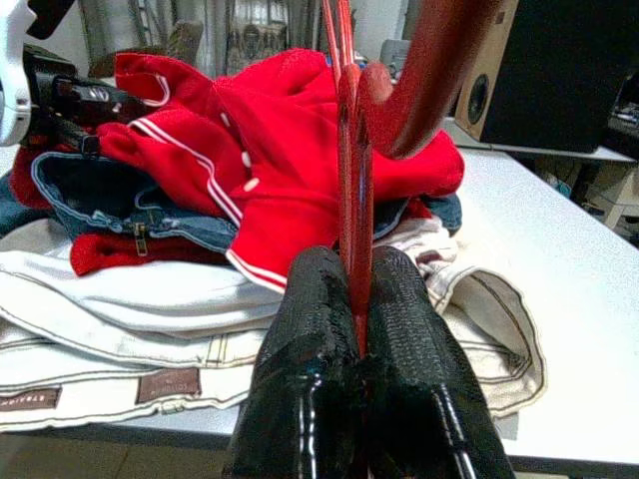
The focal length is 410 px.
Tell me how far into the scene the surface at column 277, row 128 sits, measured from the camera. I need it in cm.
26.1
How far back from the lens is the surface at column 50, row 421? I need it in cm.
22.5
depth from camera for the surface at column 566, row 168
I need it in cm.
101.6
Determine whether the surface at column 496, row 358 or the surface at column 305, row 305 is closer to the camera.
surface at column 305, row 305
Is the camera more than 58 centimetres away from the surface at column 237, row 360? True or false?
false
